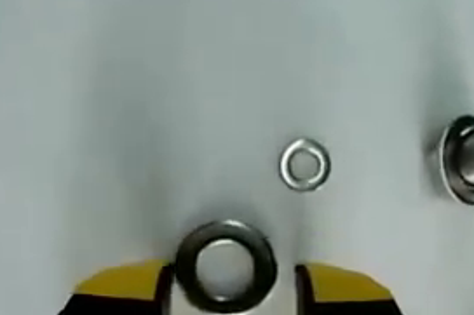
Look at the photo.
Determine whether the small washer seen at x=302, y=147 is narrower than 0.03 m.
Yes.
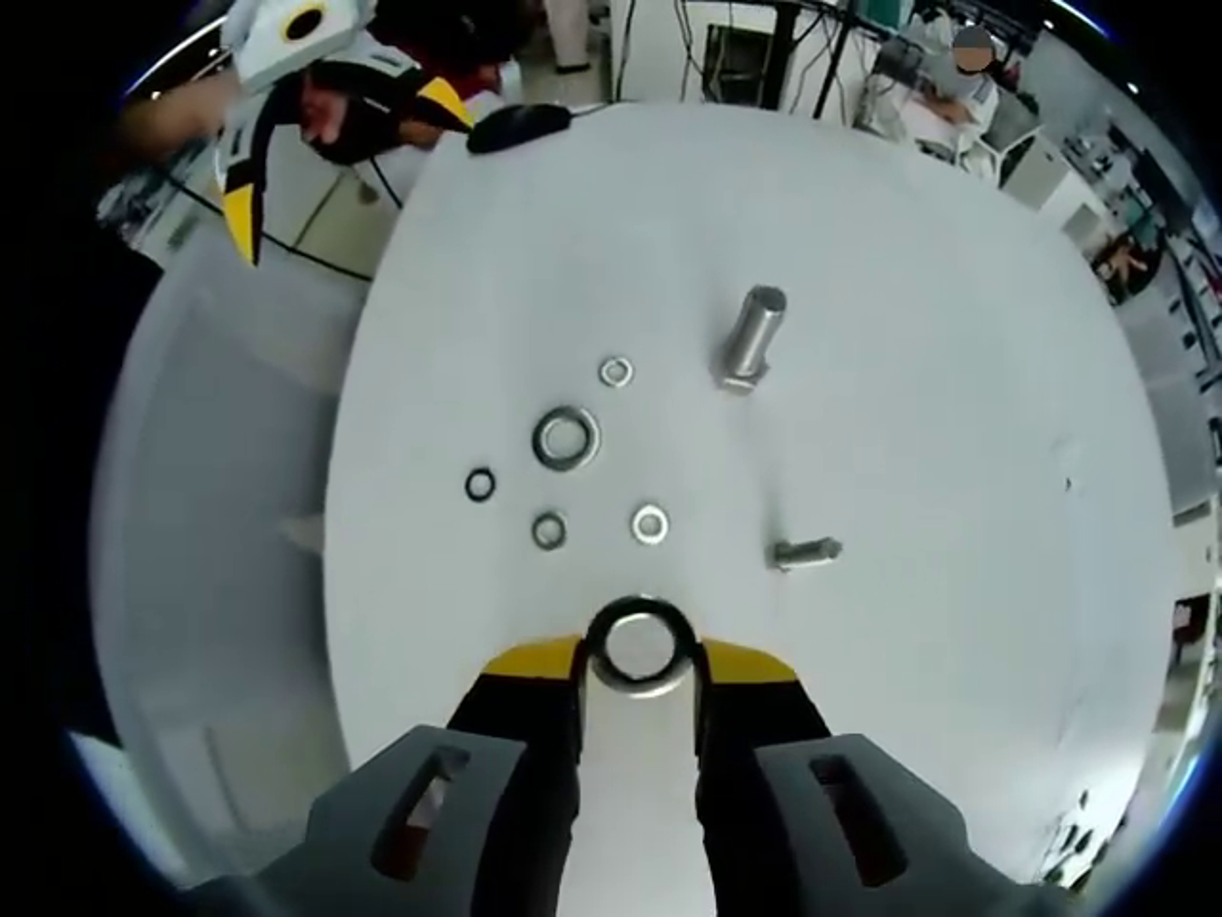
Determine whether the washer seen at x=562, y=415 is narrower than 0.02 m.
No.
